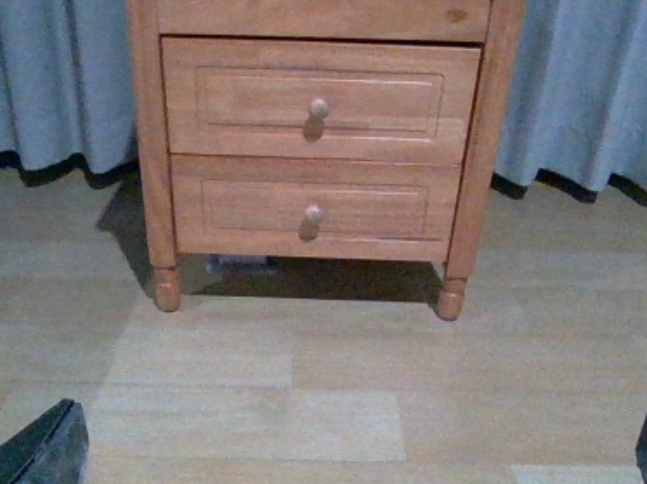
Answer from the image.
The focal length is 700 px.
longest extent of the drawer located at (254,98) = 35.7 cm
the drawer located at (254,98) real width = 13.6 cm
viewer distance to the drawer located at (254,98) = 81.5 cm
